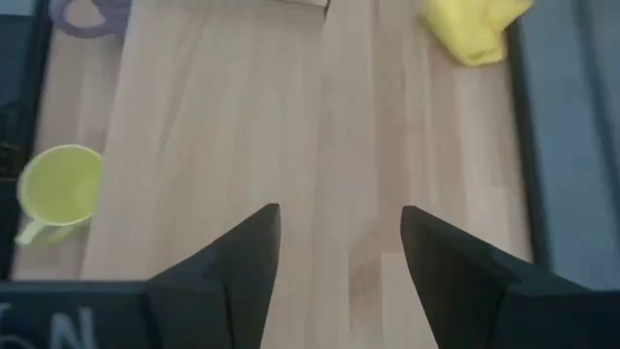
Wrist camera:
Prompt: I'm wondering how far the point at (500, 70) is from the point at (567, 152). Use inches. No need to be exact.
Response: Estimated: 7 inches.

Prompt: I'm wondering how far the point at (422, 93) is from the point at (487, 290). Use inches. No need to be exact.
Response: Estimated: 20 inches.

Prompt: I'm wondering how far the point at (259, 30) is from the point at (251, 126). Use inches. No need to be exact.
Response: Estimated: 4 inches.

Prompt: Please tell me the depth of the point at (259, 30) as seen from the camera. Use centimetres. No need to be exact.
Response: Looks like 34 centimetres.

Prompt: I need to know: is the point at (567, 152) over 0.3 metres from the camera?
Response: Yes.

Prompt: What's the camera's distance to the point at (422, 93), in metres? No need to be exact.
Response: 0.52 metres or so.

